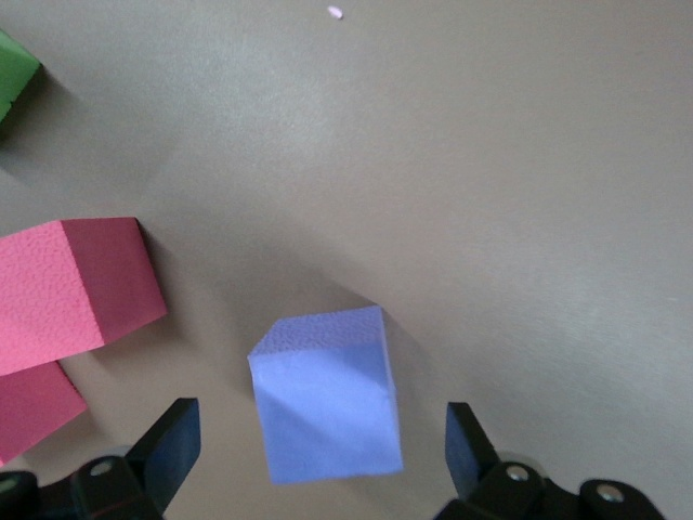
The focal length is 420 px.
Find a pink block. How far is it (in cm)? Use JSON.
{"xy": [78, 282], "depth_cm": 18.5}
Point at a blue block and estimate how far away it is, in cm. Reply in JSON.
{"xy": [323, 385], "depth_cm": 17.9}
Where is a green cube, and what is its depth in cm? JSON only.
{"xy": [20, 65], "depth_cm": 22.3}
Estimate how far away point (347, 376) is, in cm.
17.8
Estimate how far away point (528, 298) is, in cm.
22.7
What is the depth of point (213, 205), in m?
0.234
